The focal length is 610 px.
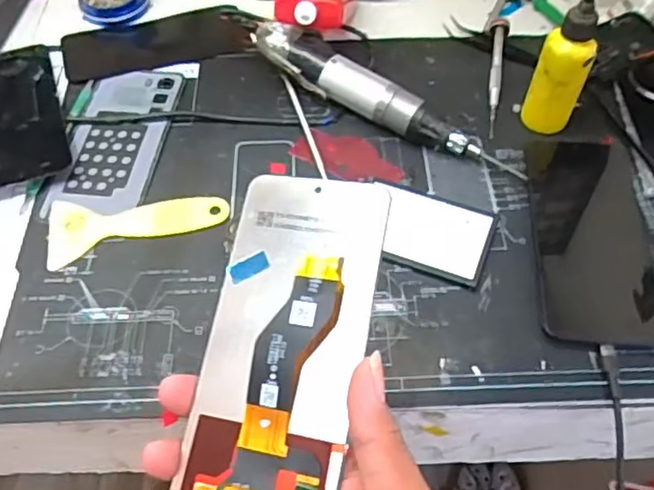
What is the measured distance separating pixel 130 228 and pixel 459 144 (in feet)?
0.801

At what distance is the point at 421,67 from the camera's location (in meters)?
0.515

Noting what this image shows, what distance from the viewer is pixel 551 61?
421 mm

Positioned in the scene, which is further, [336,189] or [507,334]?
[507,334]

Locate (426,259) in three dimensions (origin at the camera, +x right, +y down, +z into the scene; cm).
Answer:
(6.6, 1.0, 40.8)

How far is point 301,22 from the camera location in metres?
0.470

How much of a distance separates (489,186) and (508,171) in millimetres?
19

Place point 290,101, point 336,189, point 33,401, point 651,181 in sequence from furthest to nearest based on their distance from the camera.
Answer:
point 290,101, point 651,181, point 33,401, point 336,189

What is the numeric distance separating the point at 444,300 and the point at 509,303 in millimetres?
42

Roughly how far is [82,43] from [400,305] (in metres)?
0.374

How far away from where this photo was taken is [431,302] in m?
0.396

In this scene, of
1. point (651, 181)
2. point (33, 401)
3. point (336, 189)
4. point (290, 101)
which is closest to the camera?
point (336, 189)

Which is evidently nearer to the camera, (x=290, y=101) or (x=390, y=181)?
(x=390, y=181)

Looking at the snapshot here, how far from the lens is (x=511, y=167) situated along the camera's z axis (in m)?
0.447

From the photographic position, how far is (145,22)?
573 mm

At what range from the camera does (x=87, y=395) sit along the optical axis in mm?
366

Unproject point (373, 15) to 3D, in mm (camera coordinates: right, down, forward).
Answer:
(42, -207, 549)

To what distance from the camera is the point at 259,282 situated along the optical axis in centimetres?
28.8

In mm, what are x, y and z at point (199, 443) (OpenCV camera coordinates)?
(-56, 88, 269)

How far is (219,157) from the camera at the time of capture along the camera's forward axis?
468 millimetres

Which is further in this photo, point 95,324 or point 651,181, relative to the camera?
point 651,181

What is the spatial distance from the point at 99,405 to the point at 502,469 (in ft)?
2.729
